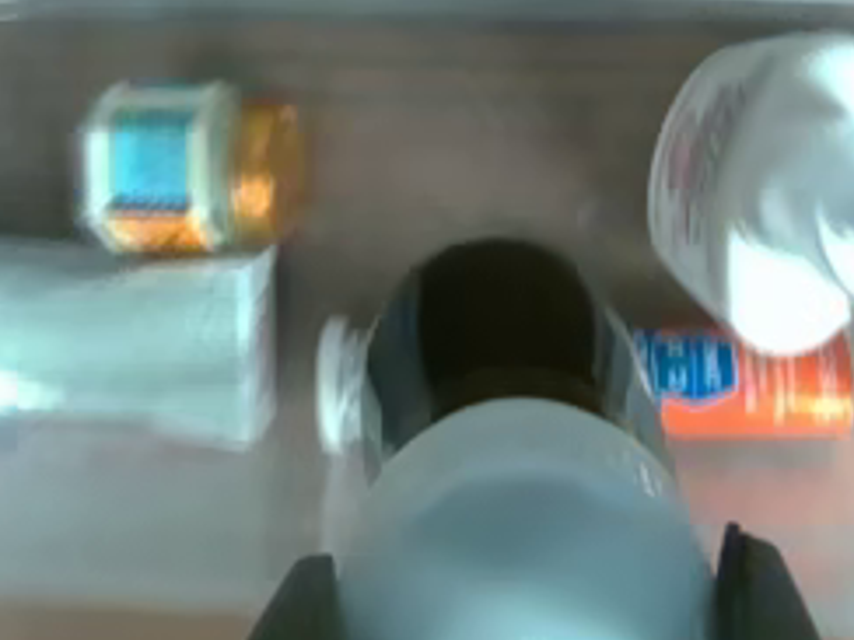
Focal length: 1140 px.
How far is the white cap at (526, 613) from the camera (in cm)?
8.2
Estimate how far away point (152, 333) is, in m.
0.293
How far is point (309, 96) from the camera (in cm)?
32.0
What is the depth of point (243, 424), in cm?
29.9
